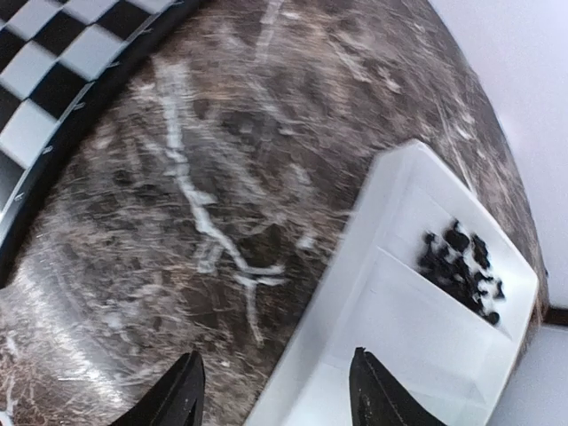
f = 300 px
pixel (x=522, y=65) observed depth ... 26.6 cm
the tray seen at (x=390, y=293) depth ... 22.6 cm
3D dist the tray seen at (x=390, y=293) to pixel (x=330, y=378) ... 8.2 cm
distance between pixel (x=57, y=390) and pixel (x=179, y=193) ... 15.9 cm
